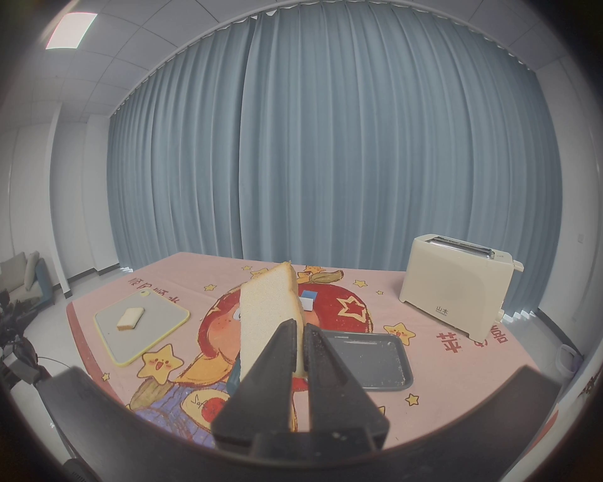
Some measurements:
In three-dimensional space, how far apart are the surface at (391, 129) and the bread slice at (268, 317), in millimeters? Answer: 1105 mm.
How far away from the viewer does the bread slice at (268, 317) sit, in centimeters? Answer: 9.6 cm.
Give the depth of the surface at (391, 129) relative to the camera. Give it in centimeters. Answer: 75.6 cm.
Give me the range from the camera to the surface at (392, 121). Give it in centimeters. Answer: 73.8 cm.
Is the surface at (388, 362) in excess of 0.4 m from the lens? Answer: No.
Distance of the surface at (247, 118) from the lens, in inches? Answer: 36.2 in.
